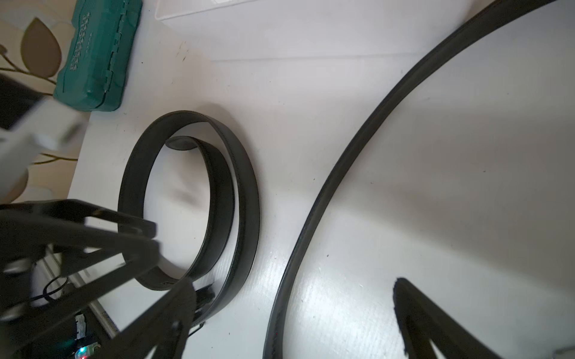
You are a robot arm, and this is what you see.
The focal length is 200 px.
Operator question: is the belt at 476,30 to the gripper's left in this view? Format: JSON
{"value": false}

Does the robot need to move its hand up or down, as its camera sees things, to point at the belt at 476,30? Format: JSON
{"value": "up"}

